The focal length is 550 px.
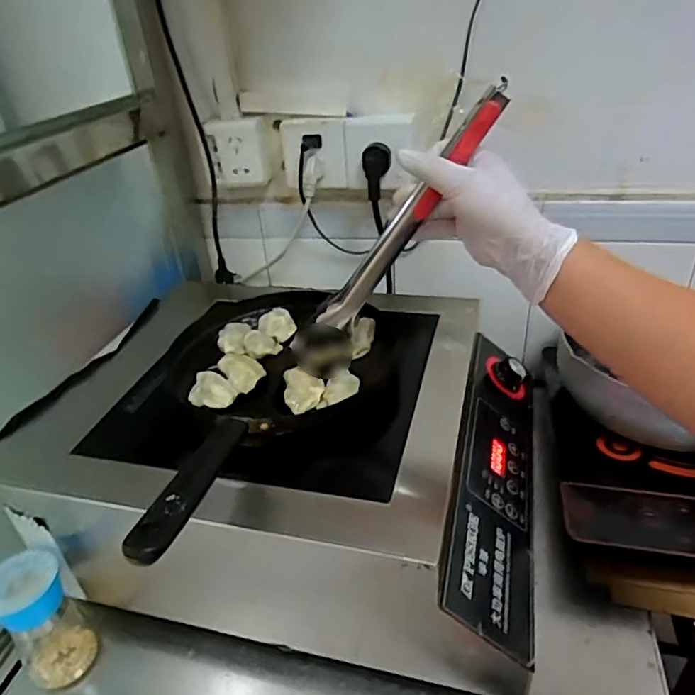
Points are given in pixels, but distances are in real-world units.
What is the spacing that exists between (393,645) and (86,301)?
2.273ft

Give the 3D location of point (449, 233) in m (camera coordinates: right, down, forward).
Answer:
(0.096, -0.107, 0.516)

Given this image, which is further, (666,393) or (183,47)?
(183,47)

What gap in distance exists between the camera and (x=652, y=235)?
0.773 meters

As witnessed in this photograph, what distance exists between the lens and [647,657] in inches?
20.53

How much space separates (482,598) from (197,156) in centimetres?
73.5

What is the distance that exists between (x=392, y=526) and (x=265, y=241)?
51.3 centimetres

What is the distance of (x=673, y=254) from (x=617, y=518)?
16.32 inches

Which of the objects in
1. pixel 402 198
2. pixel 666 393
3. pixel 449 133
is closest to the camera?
pixel 666 393

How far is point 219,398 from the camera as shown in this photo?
0.554 metres

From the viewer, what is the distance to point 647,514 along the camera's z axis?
58.2cm

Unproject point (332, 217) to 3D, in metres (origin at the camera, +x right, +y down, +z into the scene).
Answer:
(-0.024, -0.204, 0.858)

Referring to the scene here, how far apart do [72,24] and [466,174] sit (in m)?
0.655

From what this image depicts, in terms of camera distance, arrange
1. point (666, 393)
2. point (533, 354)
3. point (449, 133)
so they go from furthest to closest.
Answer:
1. point (533, 354)
2. point (449, 133)
3. point (666, 393)

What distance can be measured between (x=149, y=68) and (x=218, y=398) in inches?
20.10

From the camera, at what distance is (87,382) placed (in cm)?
63.7

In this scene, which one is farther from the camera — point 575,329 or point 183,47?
point 183,47

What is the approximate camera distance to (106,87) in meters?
0.791

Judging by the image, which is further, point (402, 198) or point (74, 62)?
point (74, 62)

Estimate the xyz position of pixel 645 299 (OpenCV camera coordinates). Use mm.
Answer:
(214, -34, 394)

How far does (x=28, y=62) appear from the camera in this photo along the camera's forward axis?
806 mm

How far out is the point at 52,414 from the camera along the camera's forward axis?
0.599 m

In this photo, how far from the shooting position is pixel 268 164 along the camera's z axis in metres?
0.853
